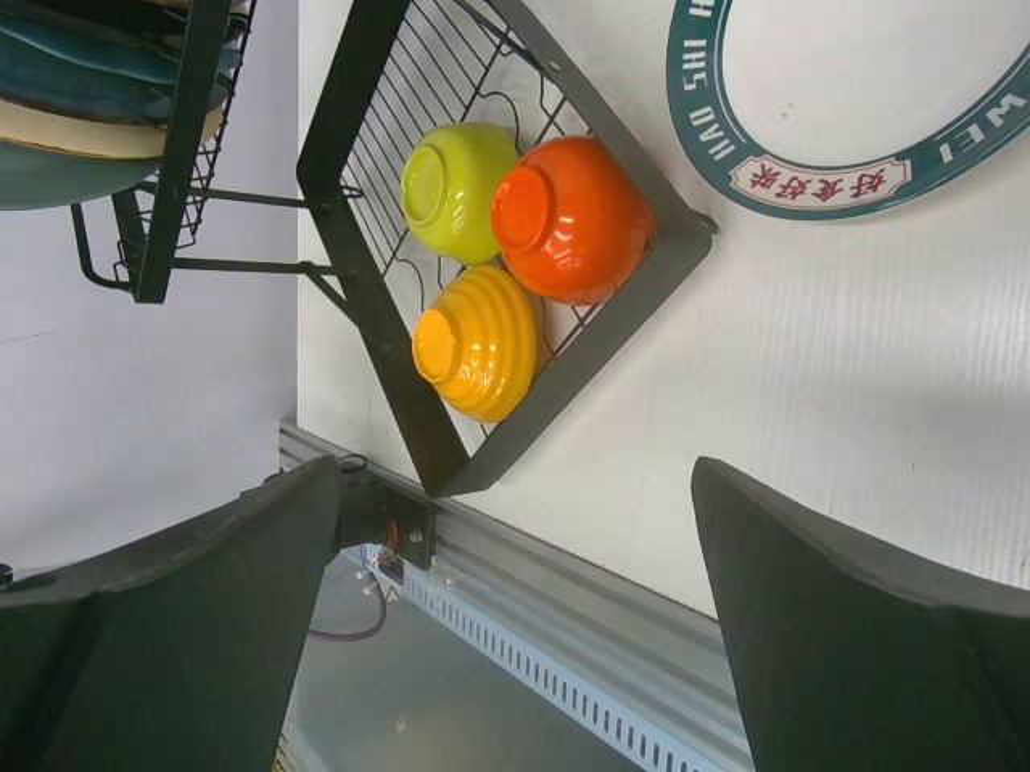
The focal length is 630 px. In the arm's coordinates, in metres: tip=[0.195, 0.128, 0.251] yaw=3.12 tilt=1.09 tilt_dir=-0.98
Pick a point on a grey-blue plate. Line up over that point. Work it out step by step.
Grey-blue plate: at (37, 177)
Spot straight below the gripper: (880, 406)
Gap right in the image ~ -0.338 m
Gap up in the image ~ 0.128 m
Image right, in the arm's axes = (cos(yaw), sin(yaw)) = (cos(3.12), sin(3.12)) = (-1.000, 0.022)
Image up, in the arm's axes = (-sin(yaw), cos(yaw)) = (-0.022, -1.000)
Move = gap right * image right + gap up * image up = -0.338 * (-1.000, 0.022) + 0.128 * (-0.022, -1.000) = (0.335, -0.135) m
Goal = tip + move = (0.195, 0.128) + (0.335, -0.135) = (0.530, -0.007) m
Distance to move = sqrt(0.335**2 + (-0.135)**2) = 0.361 m
Lined up already (within 0.02 m)? 0.361 >= 0.02, so no
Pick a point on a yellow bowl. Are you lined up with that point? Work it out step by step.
Yellow bowl: at (456, 168)
Spot straight below the gripper: (880, 406)
Gap right in the image ~ -0.262 m
Gap up in the image ~ 0.160 m
Image right, in the arm's axes = (cos(yaw), sin(yaw)) = (cos(3.12), sin(3.12)) = (-1.000, 0.022)
Image up, in the arm's axes = (-sin(yaw), cos(yaw)) = (-0.022, -1.000)
Move = gap right * image right + gap up * image up = -0.262 * (-1.000, 0.022) + 0.160 * (-0.022, -1.000) = (0.258, -0.166) m
Goal = tip + move = (0.195, 0.128) + (0.258, -0.166) = (0.453, -0.038) m
Distance to move = sqrt(0.258**2 + (-0.166)**2) = 0.307 m
Lined up (within 0.02 m)? 0.307 >= 0.02, so no
